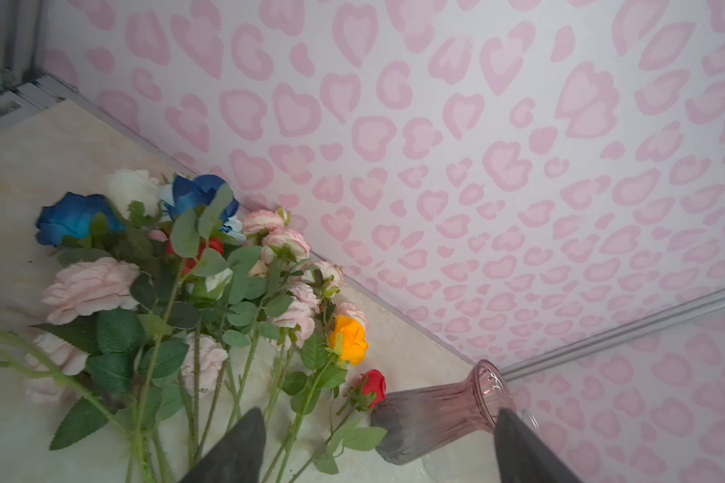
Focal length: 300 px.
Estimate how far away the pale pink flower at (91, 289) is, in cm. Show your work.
Real size ≈ 4.2 cm
Edges: (85, 261), (96, 311)
Size in the image = √((96 - 85)² + (311 - 261)²) = 51 px
Distance = focal length × real size / size in the image = 300 × 4.2 / 51 = 24.7 cm
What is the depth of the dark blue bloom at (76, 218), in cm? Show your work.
Real size ≈ 4.5 cm
Edges: (70, 192), (81, 238)
Size in the image = √((81 - 70)² + (238 - 192)²) = 47 px
Distance = focal length × real size / size in the image = 300 × 4.5 / 47 = 28.7 cm
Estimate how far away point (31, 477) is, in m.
0.239
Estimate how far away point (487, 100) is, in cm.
43.6
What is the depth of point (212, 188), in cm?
29.8
